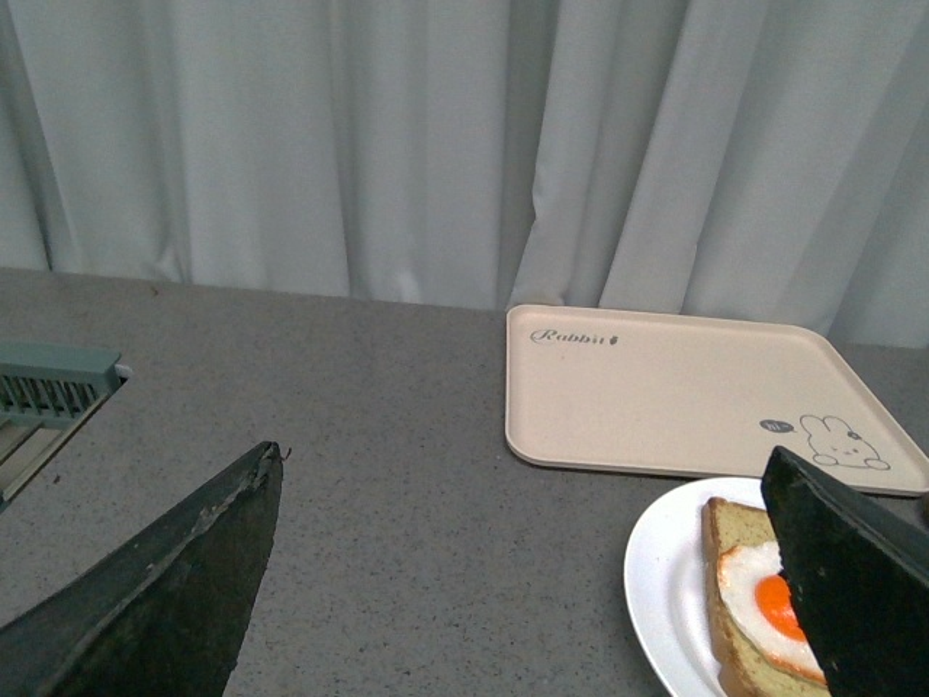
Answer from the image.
**Question:** How much space is there between your fingertips and the fried egg? Use mm. Roughly is fine.
**Answer:** ~335 mm

**Question:** Does the plate at [662, 569] lie left or right of the jaws?
**Answer:** right

**Question:** How far forward must the end effector still travel before its fingertips draw level with the plate at [662, 569]? Use mm. Roughly is fine.
**Answer:** ~184 mm

